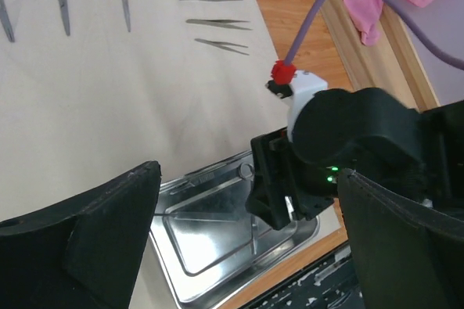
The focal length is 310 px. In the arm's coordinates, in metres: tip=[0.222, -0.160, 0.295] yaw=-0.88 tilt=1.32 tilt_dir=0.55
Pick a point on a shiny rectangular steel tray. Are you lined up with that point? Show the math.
Shiny rectangular steel tray: pixel (214, 248)
Where the gripper would land, going straight down: (137, 226)
Gap right in the image: about 0.105 m
Gap up in the image: about -0.019 m
Image right, in the arm's axes = (cos(yaw), sin(yaw)) = (cos(-0.88), sin(-0.88)) = (0.637, -0.771)
Image up, in the arm's axes = (-sin(yaw), cos(yaw)) = (0.771, 0.637)
Move = gap right * image right + gap up * image up = 0.105 * (0.637, -0.771) + (-0.019) * (0.771, 0.637) = (0.052, -0.093) m
Target = tip + move = (0.222, -0.160) + (0.052, -0.093) = (0.274, -0.253) m
Distance to move = sqrt(0.052^2 + (-0.093)^2) = 0.107 m
Lined up (within 0.02 m)? 0.107 >= 0.02, so no
